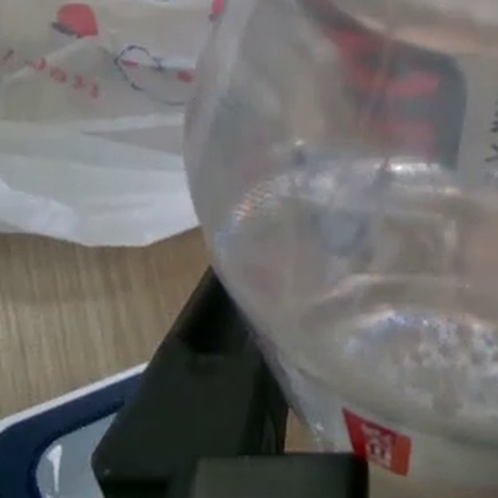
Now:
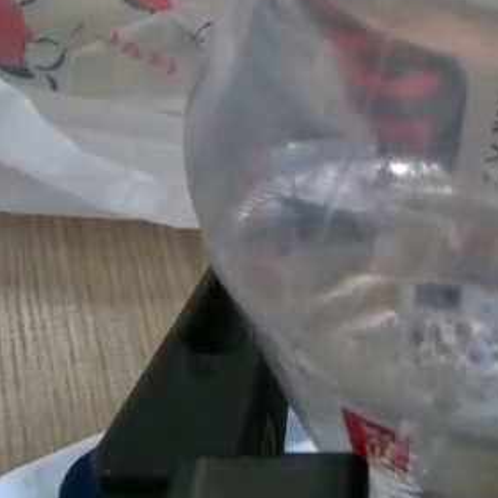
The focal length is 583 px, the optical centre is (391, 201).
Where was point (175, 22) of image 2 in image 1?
[99, 47]
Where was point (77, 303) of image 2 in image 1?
[2, 303]
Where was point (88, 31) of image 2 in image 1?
[17, 57]
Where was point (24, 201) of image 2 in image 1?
out of view
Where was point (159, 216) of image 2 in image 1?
[74, 237]
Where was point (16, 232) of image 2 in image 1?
out of view
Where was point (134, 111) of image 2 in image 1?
[58, 132]
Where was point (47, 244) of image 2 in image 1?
out of view
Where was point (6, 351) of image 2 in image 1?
out of view
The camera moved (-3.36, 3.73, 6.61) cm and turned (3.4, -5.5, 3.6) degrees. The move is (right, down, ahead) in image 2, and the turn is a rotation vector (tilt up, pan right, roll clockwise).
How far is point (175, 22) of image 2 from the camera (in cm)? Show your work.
Same point in image 1: (99, 47)
Lens distortion: small
Without the rotation = (99, 47) rotated by (-3.4, 5.5, -3.6) degrees = (162, 105)
Parallax in y = 105 - 22 = 83 px
Pixels from centre = 105 - 201 = -96 px
Depth = (focal length * move down - pixels from centre * move ahead) / parallax = (583 * 3.73 - (-96) * 6.61) / 83 = (2174.59 - (-634.56)) / 83 = 2809.15 / 83 = 33.8 cm
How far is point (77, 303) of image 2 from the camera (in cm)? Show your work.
Same point in image 1: (2, 303)
Lens distortion: small
Without the rotation = (2, 303) rotated by (-3.4, 5.5, -3.6) degrees = (82, 354)
Parallax in y = 354 - 303 = 51 px
Pixels from centre = 354 - 201 = 153 px
Depth = (focal length * move down - pixels from centre * move ahead) / parallax = (583 * 3.73 - 153 * 6.61) / 51 = (2174.59 - 1011.33) / 51 = 1163.26 / 51 = 22.8 cm
